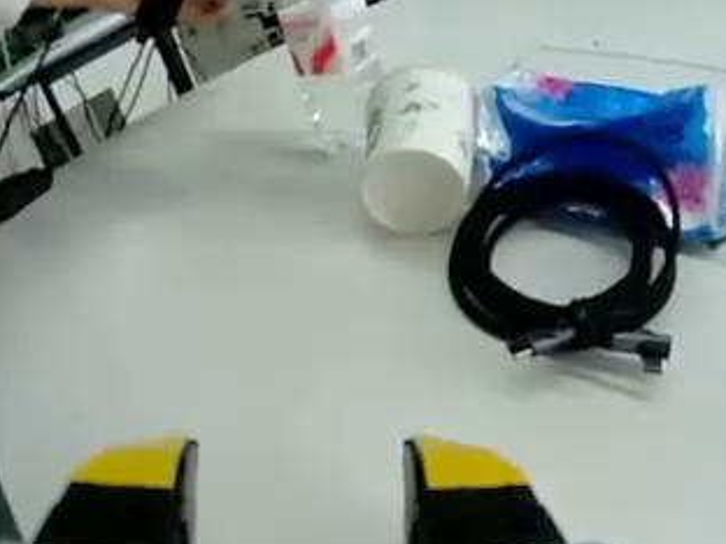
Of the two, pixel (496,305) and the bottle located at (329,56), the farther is the bottle located at (329,56).
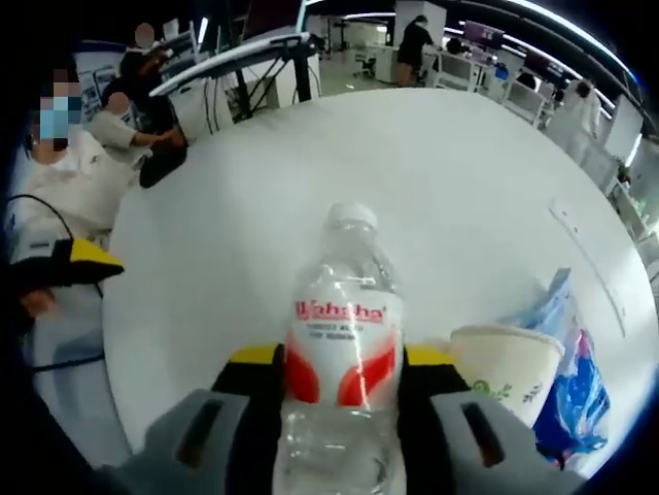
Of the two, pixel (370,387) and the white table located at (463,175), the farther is the white table located at (463,175).
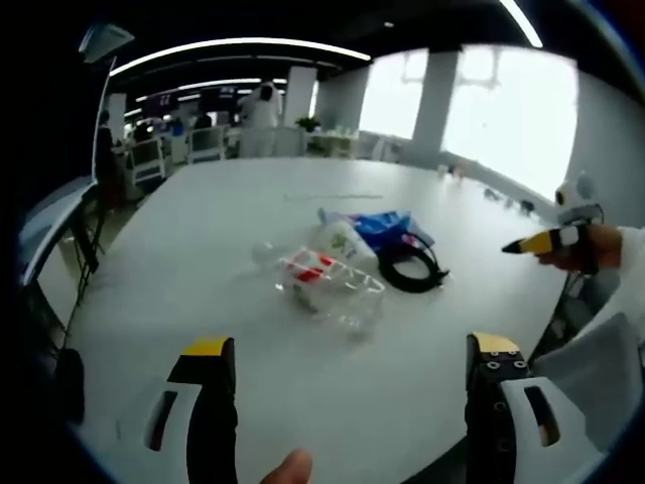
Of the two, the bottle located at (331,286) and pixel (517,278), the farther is pixel (517,278).
